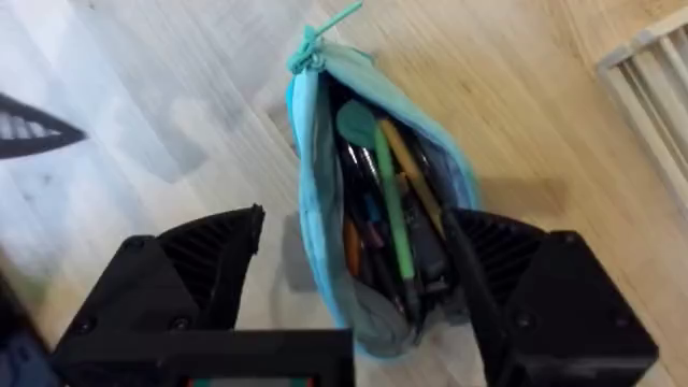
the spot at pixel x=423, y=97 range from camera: 32.4 centimeters
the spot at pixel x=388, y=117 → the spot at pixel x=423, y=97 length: 5.3 centimeters
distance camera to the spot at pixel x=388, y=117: 28.8 centimeters
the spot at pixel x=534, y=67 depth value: 31.5 centimeters
